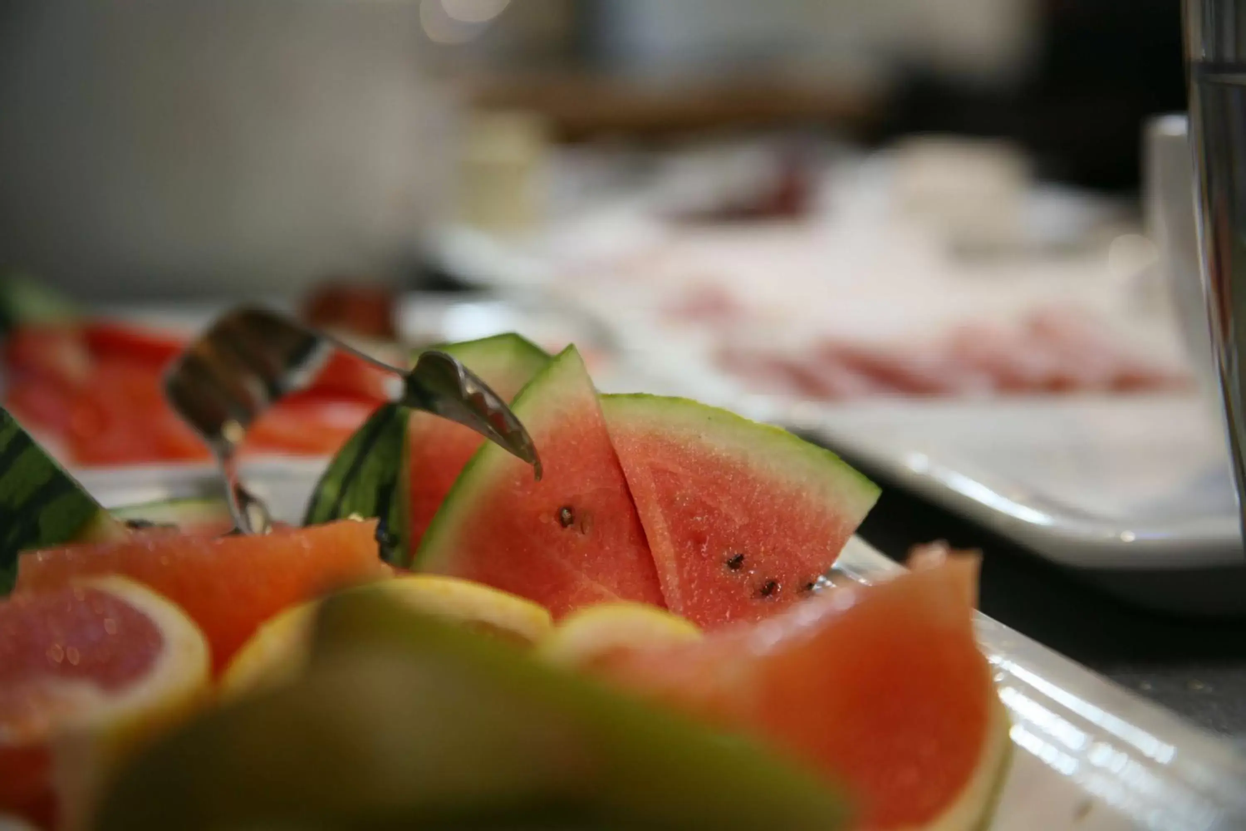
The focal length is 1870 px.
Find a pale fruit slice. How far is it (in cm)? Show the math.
Location: (413, 592)
Edges: (228, 667), (545, 609)
Size in pixels = √((545 − 228)² + (667 − 609)²) = 322 px
Real size ≈ 7.5 cm
Distance from the camera = focal length × real size / size in pixels = 1870 × 7.5 / 322 = 43.6 cm
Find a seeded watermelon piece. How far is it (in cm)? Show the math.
Location: (732, 505)
Edges: (602, 408), (824, 569)
Size in pixels = √((824 − 602)² + (569 − 408)²) = 274 px
Real size ≈ 7.4 cm
Distance from the camera = focal length × real size / size in pixels = 1870 × 7.4 / 274 = 50.5 cm
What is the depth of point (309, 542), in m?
0.462
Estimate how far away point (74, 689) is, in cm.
41.4
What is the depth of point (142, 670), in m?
0.411
